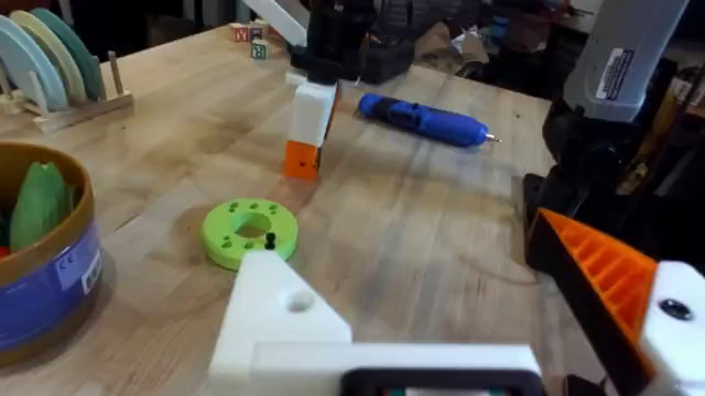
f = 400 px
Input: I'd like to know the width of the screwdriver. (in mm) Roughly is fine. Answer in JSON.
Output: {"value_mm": 45}
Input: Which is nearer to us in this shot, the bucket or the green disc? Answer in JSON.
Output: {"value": "bucket"}
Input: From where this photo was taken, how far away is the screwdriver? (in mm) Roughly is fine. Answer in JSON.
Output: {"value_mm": 616}
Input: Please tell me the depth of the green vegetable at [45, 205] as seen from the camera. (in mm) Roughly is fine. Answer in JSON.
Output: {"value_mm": 250}
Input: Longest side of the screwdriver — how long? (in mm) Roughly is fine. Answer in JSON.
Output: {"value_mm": 241}
